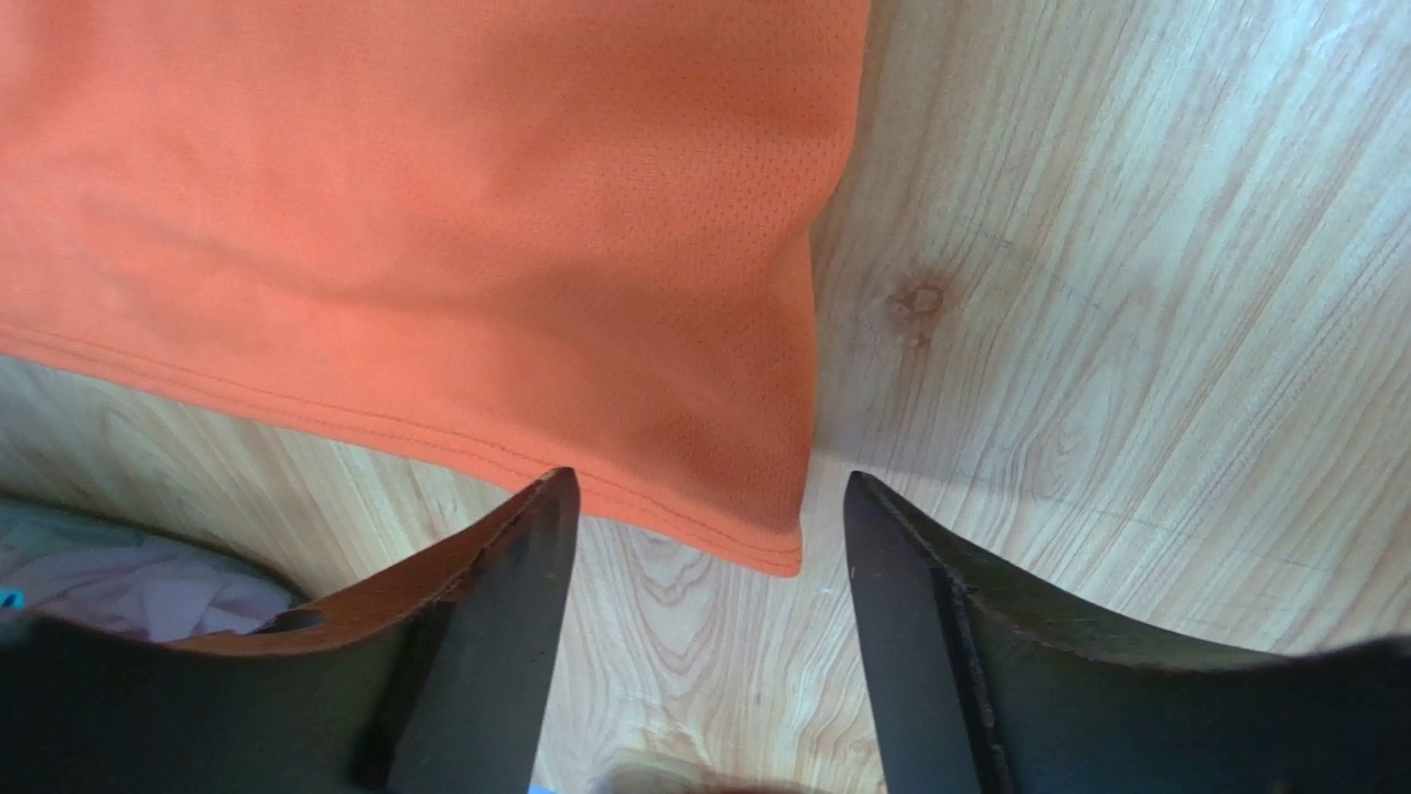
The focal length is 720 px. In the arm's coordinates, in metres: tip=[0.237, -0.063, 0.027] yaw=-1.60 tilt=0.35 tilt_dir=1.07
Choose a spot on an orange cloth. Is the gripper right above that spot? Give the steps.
Orange cloth: pixel (409, 227)
Going straight down, the gripper lands at: (719, 477)
Offset right in the picture ≈ -0.067 m
Offset up in the picture ≈ 0.045 m
Picture right, in the arm's axes = (cos(yaw), sin(yaw)) = (cos(-1.60), sin(-1.60)) = (-0.029, -1.000)
Picture up, in the arm's axes = (-sin(yaw), cos(yaw)) = (1.000, -0.029)
Move = offset right × picture right + offset up × picture up = -0.067 × (-0.029, -1.000) + 0.045 × (1.000, -0.029) = (0.047, 0.066) m
New position = tip + move = (0.237, -0.063) + (0.047, 0.066) = (0.284, 0.003) m
Length of the move = √(0.047² + 0.066²) = 0.081 m
Lined up (within 0.02 m)? 0.081 ≥ 0.02, so no
